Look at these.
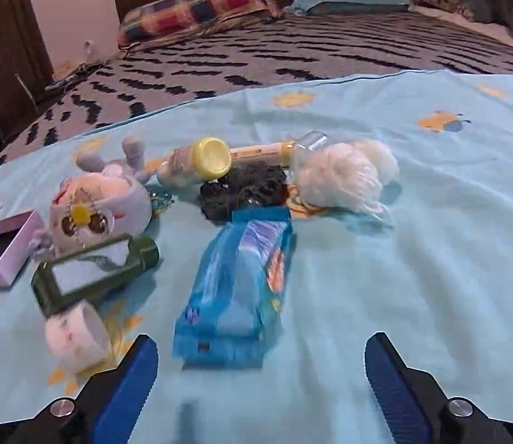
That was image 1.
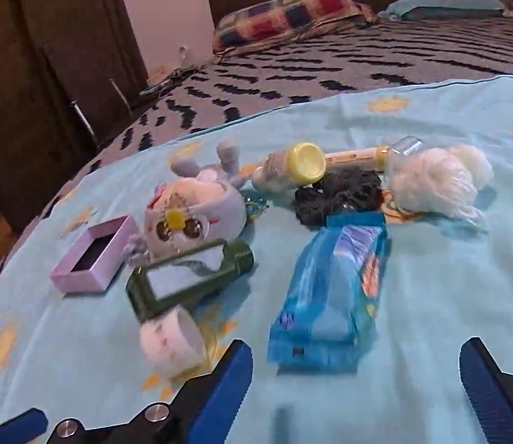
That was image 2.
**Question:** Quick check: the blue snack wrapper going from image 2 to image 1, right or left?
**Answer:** left

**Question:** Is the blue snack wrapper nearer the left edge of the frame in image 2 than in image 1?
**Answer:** no

